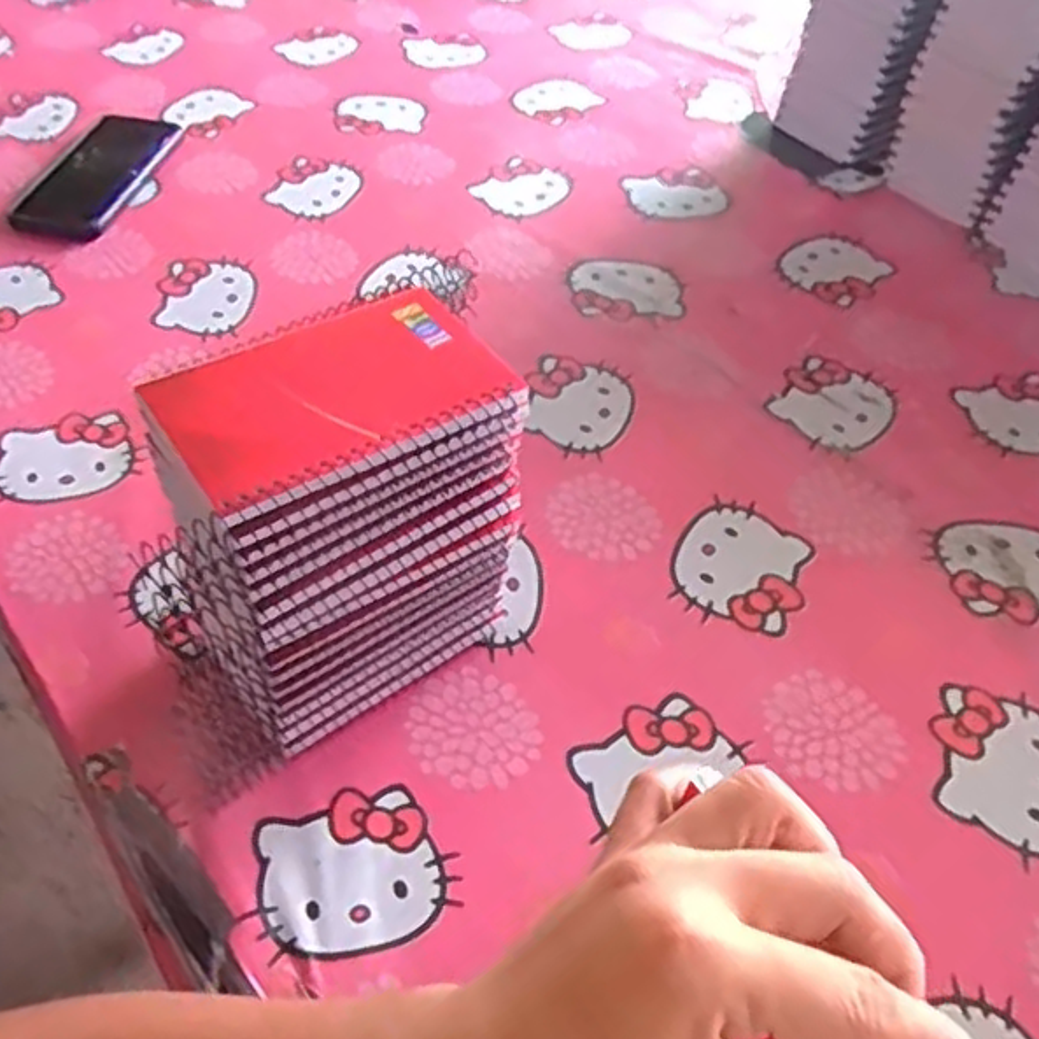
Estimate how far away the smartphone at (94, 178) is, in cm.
80.2
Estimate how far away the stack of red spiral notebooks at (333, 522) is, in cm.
45.2
